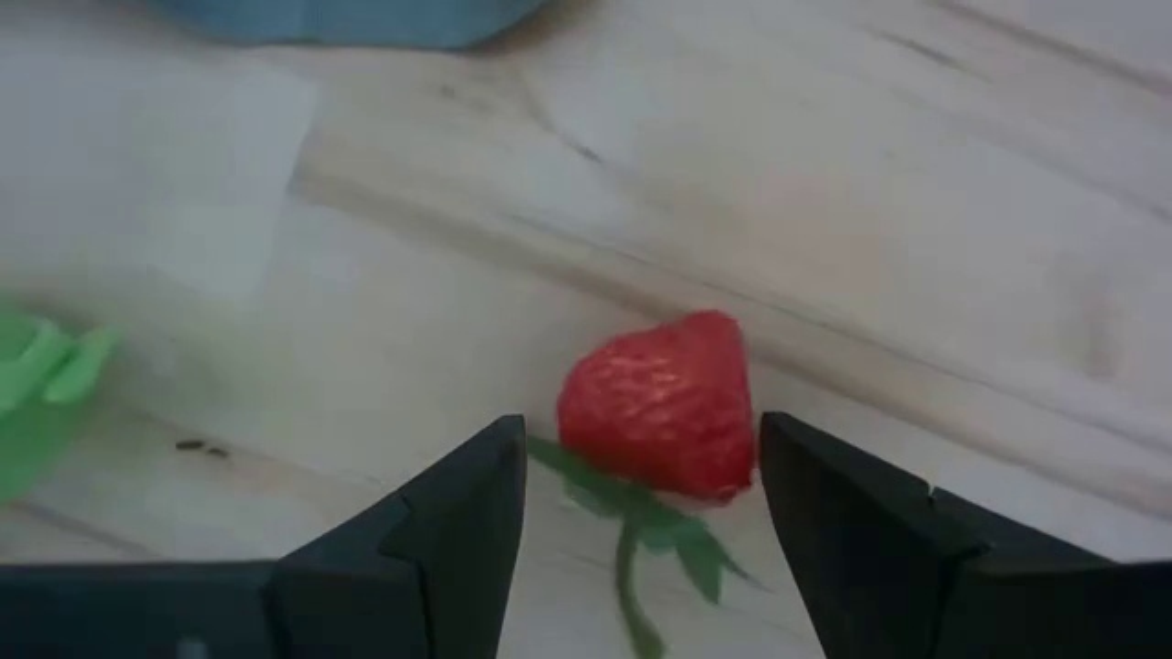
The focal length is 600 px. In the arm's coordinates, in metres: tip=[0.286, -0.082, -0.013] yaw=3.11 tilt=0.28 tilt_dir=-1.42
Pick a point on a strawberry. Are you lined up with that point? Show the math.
Strawberry: pixel (661, 407)
Where the gripper would land: (645, 435)
Gap right in the picture ≈ 0.002 m
Gap up in the picture ≈ 0.008 m
Picture right, in the arm's axes = (cos(yaw), sin(yaw)) = (cos(3.11), sin(3.11)) = (-1.000, 0.032)
Picture up, in the arm's axes = (-sin(yaw), cos(yaw)) = (-0.032, -1.000)
Move = gap right × picture right + gap up × picture up = 0.002 × (-1.000, 0.032) + 0.008 × (-0.032, -1.000) = (-0.002, -0.008) m
Goal = tip + move = (0.286, -0.082) + (-0.002, -0.008) = (0.284, -0.090) m
Distance to move = √((-0.002)² + (-0.008)²) = 0.008 m
Lined up (within 0.02 m)? 0.008 < 0.02, so yes
